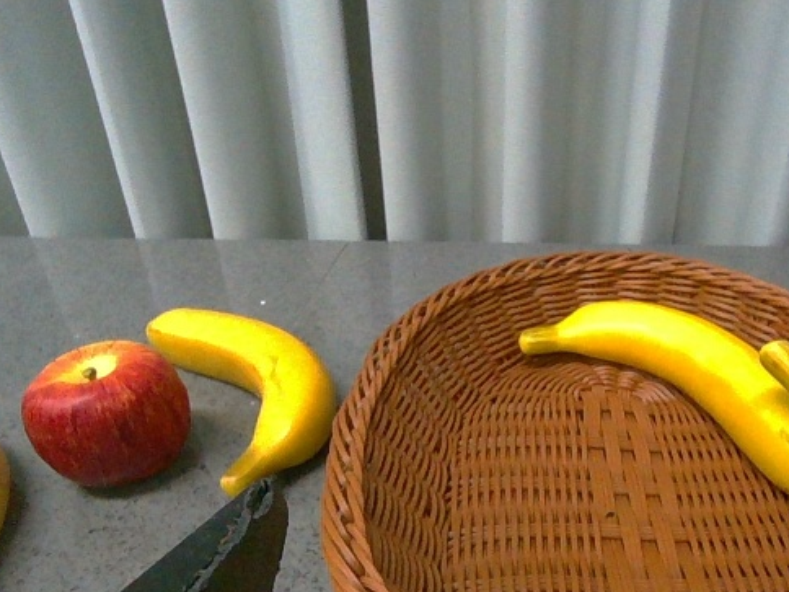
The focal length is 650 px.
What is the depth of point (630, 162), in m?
0.608
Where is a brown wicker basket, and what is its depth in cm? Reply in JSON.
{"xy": [559, 550], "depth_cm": 28.0}
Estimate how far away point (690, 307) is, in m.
0.399
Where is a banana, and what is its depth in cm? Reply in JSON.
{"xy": [237, 349], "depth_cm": 38.7}
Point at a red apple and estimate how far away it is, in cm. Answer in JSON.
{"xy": [106, 411], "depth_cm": 30.1}
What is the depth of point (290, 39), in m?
0.571
